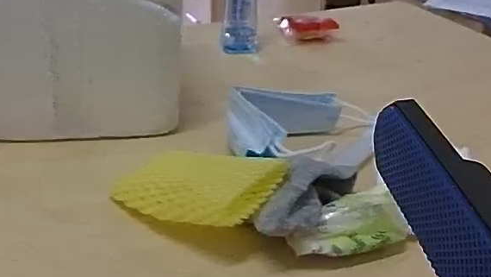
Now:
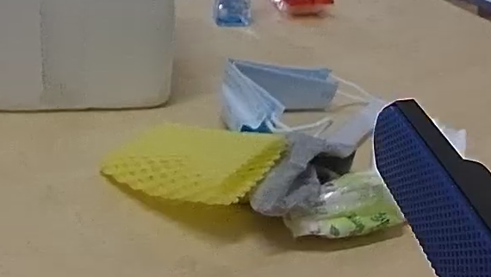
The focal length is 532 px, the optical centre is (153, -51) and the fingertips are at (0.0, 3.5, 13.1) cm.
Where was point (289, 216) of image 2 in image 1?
[291, 236]
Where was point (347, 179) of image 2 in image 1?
[348, 199]
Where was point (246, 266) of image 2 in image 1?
out of view
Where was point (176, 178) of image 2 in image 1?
[183, 203]
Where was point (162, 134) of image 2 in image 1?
[169, 160]
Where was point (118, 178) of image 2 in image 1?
[128, 203]
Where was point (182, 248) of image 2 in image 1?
[188, 268]
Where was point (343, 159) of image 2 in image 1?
[344, 180]
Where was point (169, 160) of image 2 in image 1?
[176, 185]
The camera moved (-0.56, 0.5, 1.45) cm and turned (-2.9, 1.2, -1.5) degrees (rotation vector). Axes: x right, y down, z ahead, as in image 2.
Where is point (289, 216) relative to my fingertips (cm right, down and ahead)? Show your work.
Same point in image 1: (291, 236)
Lens distortion: too large to triangulate
Depth by eye ≈ 26.1 cm
Right of the camera ≈ 7.5 cm
Down from the camera ≈ 14.7 cm
Offset = (right, down, depth) - fingertips = (7.5, 14.7, 26.1) - (0.0, 3.5, 13.1) = (7.5, 11.2, 13.0) cm
If I closed now, would that point be between the fingertips? no
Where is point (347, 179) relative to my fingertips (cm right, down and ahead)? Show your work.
Same point in image 1: (348, 199)
Lens distortion: too large to triangulate
Depth by eye ≈ 27.4 cm
Right of the camera ≈ 11.3 cm
Down from the camera ≈ 13.4 cm
Offset = (right, down, depth) - fingertips = (11.3, 13.4, 27.4) - (0.0, 3.5, 13.1) = (11.3, 9.9, 14.3) cm
If I closed now, would that point be between the fingertips? no
